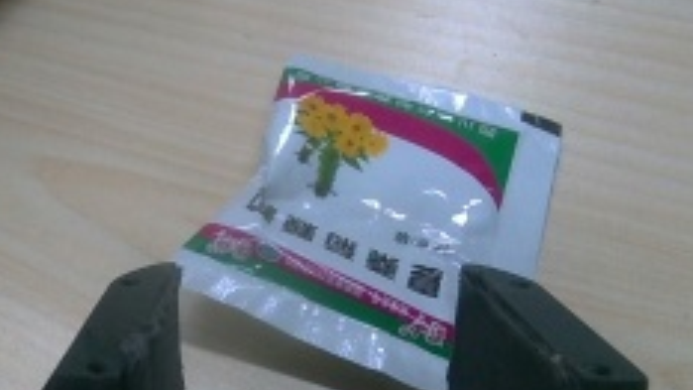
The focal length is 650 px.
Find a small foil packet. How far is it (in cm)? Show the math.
Location: (397, 192)
Edges: (266, 162), (531, 275)
Size in the image = √((531 − 266)² + (275 − 162)²) = 288 px
Real size ≈ 6.1 cm
Depth = focal length × real size ÷ size in the image = 650 × 6.1 ÷ 288 = 13.8 cm
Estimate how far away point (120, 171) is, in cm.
15.9
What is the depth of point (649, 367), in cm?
12.3
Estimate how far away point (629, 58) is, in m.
0.17
